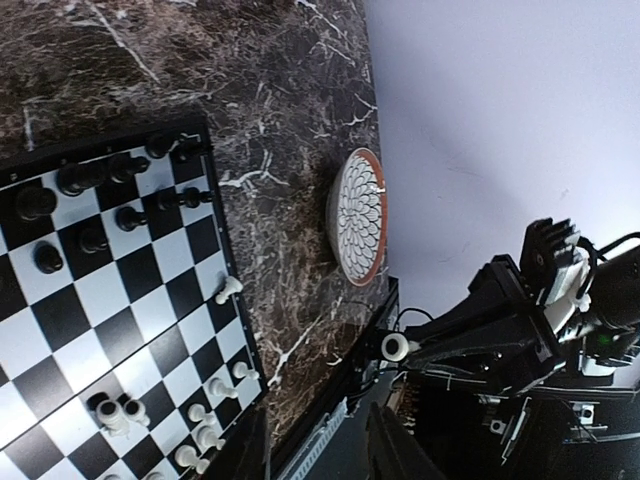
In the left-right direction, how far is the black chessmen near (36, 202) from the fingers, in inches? 5.4 in to the left or so.
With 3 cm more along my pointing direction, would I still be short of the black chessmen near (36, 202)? Yes.
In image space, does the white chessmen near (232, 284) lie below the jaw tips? No.
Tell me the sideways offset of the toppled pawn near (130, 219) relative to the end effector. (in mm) From here, 113 mm to the left.
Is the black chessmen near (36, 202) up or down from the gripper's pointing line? In the gripper's frame, pointing straight at the black chessmen near (36, 202) requires the gripper to move up.
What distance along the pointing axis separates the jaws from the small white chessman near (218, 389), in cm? Approximately 13.0 cm.
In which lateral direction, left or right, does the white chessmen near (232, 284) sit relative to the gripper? Left, as far as I can tell.
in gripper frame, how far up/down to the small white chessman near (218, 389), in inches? Move the gripper 5.4 in down.
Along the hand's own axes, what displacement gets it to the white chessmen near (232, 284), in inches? Move 2.7 in to the left, 2.3 in down and 6.9 in forward.
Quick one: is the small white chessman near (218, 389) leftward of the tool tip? Yes.
